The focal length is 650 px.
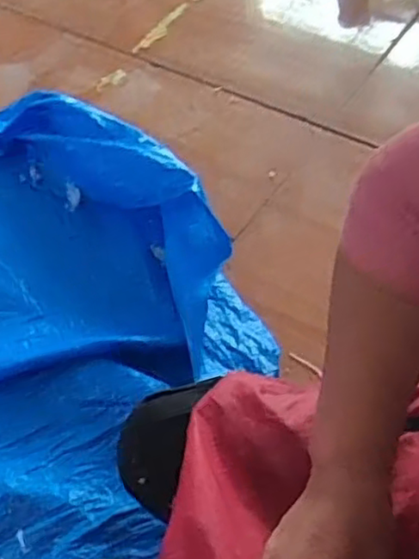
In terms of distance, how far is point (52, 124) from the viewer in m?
1.209

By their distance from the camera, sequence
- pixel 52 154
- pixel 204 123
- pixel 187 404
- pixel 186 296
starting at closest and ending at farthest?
pixel 187 404 < pixel 186 296 < pixel 52 154 < pixel 204 123

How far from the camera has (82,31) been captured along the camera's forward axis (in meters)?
1.526

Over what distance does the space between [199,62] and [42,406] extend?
0.837m

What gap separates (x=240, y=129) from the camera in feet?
4.338

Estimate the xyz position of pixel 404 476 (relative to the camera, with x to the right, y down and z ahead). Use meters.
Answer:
(0.148, 0.150, 0.485)

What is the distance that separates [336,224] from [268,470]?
26.84 inches

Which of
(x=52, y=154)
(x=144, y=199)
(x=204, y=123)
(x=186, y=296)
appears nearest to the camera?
(x=186, y=296)

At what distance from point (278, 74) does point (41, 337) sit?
759 millimetres

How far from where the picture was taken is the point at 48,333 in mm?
1033

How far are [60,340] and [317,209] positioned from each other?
0.498 m

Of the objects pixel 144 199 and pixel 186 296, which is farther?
pixel 144 199

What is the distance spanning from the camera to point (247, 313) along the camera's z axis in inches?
39.87

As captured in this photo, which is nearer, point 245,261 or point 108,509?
point 108,509

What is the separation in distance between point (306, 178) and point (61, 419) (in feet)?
2.037

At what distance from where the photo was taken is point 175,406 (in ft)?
2.053

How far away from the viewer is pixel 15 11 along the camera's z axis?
1566mm

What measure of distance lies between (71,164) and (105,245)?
0.562ft

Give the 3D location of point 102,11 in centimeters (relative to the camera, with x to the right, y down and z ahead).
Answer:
(-24.9, -60.3, 157.4)

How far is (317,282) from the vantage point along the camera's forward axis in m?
1.068

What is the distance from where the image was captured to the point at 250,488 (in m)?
0.514

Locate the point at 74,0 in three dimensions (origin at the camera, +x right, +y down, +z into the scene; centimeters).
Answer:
(-31.9, -64.1, 160.2)
